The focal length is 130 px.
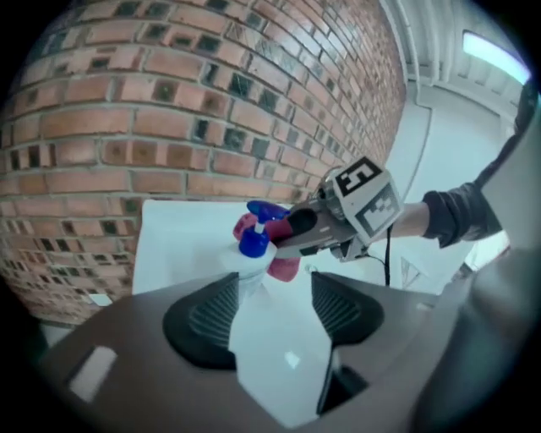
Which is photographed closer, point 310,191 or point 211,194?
point 211,194

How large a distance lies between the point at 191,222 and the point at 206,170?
129 millimetres

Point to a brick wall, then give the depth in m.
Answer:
(168, 111), 0.164 m

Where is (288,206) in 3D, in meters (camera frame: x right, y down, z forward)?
(0.071, -0.023, 0.505)

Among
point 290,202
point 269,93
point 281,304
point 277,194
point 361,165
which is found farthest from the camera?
point 290,202

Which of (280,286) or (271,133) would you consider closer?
(280,286)

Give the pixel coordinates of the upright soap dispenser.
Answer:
[251, 244]

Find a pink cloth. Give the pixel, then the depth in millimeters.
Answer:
(283, 269), 191 millimeters

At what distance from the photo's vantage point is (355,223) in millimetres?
119

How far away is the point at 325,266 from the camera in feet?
1.118

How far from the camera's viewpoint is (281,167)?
39.6 centimetres

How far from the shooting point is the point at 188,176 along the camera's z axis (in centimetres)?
25.8

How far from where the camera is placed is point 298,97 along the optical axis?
28.7 cm

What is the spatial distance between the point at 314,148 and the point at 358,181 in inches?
14.56

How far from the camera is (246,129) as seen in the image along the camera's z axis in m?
0.273

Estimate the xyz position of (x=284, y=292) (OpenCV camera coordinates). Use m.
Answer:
(0.028, 0.166, 0.240)

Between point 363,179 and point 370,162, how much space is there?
27mm

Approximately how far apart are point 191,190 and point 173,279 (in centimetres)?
20.0

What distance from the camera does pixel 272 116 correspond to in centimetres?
28.6

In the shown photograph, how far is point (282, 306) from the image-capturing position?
0.702 ft
